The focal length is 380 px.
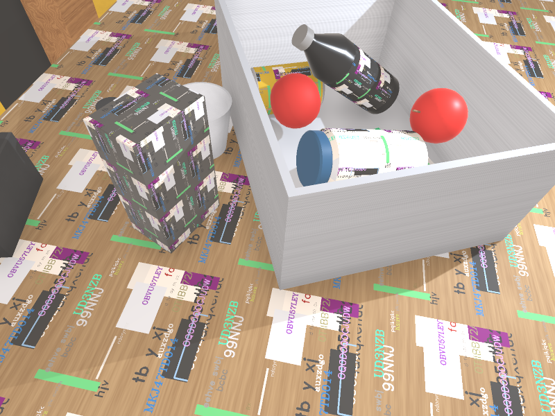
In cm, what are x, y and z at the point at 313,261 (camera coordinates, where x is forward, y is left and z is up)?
(40.0, -3.9, -5.7)

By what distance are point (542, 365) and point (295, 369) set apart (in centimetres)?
25.9

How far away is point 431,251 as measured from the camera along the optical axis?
45.8cm

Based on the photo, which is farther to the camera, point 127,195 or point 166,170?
point 127,195

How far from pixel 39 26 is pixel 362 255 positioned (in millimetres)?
1676

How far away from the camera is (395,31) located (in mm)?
628

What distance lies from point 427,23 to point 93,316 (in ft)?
1.917

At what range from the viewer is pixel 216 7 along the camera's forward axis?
0.538 m

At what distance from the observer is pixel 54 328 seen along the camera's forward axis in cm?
39.8

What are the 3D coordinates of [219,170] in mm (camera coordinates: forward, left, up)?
(546, 84, 55)

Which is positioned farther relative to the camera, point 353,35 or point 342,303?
point 353,35

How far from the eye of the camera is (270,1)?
1.848 feet

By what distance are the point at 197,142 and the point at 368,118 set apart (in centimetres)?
33.9

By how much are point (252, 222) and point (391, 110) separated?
12.98 inches

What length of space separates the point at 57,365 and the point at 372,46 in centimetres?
66.1

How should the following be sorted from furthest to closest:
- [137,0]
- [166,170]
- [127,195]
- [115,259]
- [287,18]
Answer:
[137,0] → [287,18] → [115,259] → [127,195] → [166,170]

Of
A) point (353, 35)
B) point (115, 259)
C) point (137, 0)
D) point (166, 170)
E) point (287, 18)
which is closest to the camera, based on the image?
point (166, 170)

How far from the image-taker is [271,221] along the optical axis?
40.3 centimetres

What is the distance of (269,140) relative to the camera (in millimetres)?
339

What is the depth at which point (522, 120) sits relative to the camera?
0.418m

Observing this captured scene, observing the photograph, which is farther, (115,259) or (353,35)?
(353,35)

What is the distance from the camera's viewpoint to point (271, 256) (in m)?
0.450

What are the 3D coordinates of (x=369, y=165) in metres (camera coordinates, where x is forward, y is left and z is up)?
(0.406, -0.099, 0.046)
